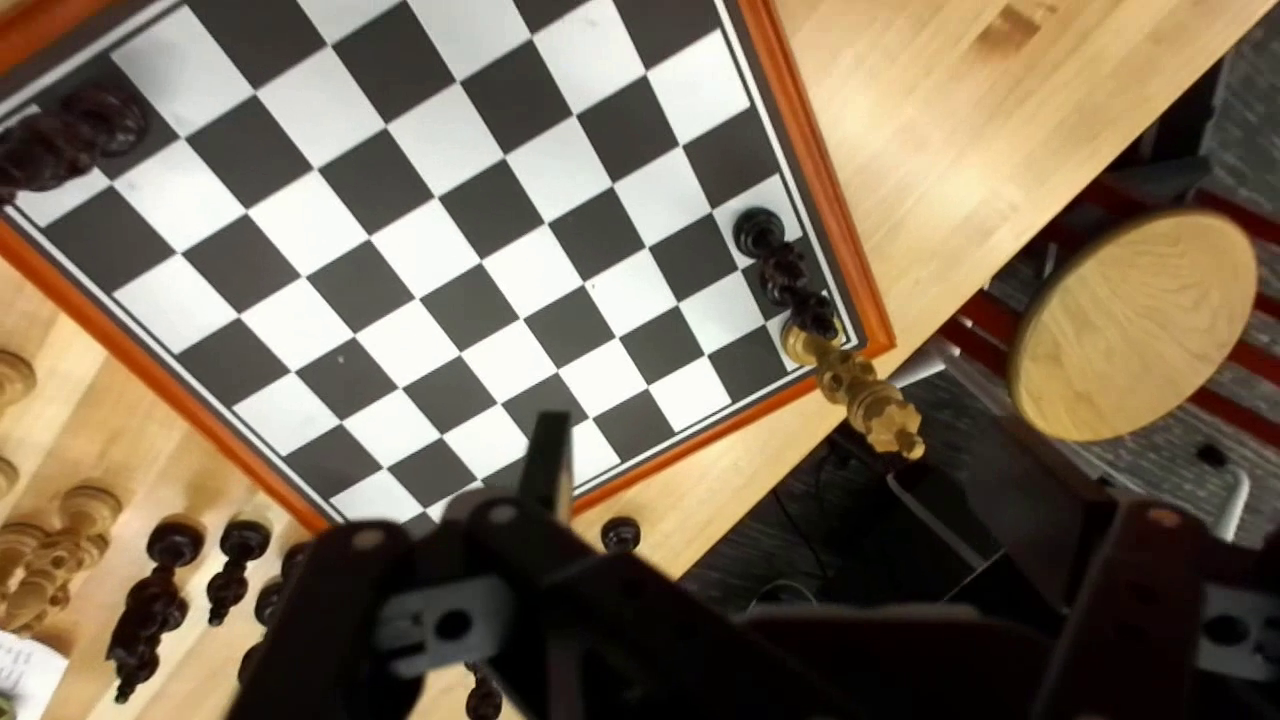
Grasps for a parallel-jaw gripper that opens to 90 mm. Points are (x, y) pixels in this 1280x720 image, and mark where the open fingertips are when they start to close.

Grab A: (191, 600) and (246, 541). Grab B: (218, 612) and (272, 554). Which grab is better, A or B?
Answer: B

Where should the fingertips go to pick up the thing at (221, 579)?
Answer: [[204, 559], [261, 594]]

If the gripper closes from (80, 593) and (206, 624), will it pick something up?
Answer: Yes

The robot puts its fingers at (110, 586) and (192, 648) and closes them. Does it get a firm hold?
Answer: Yes

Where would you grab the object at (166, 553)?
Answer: [[92, 602], [192, 637]]

